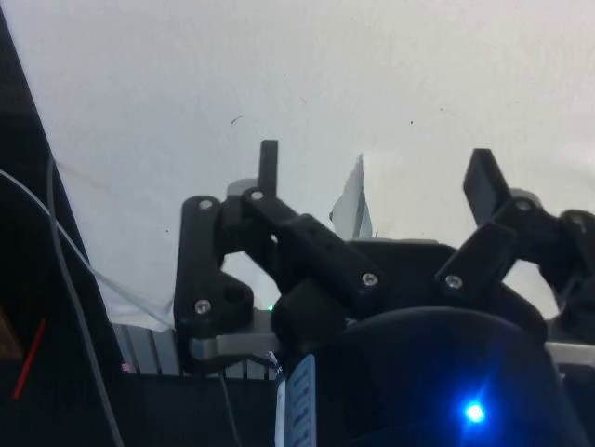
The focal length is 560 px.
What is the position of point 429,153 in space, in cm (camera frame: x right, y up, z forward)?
(14.9, 9.2, 65.2)

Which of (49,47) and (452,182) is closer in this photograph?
(49,47)

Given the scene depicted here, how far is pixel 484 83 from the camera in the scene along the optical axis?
0.586 meters

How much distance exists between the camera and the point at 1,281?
0.933 m

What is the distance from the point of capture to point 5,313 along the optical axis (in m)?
0.971

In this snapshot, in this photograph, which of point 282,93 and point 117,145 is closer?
point 282,93

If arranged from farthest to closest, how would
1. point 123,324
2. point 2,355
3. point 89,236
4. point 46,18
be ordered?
point 2,355
point 123,324
point 89,236
point 46,18

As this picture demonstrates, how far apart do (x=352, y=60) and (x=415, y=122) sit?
0.105 meters

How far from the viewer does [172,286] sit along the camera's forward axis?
843 millimetres

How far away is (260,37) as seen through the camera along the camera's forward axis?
0.554m

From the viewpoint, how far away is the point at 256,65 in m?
0.576

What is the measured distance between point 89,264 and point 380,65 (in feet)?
1.652

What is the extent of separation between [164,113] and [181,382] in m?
0.576

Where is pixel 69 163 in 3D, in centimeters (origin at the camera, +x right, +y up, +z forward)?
(-27.5, 8.4, 68.1)

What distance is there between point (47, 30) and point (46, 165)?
0.192 metres

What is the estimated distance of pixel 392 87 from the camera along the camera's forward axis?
0.591 meters

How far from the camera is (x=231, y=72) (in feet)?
1.915

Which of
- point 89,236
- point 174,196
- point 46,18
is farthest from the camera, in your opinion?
point 89,236

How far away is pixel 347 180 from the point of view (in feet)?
2.245

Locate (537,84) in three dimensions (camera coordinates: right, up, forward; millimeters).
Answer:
(244, 153, 585)

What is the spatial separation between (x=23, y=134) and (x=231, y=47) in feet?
0.967

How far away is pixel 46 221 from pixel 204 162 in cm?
29.6

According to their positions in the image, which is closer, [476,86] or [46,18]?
[46,18]
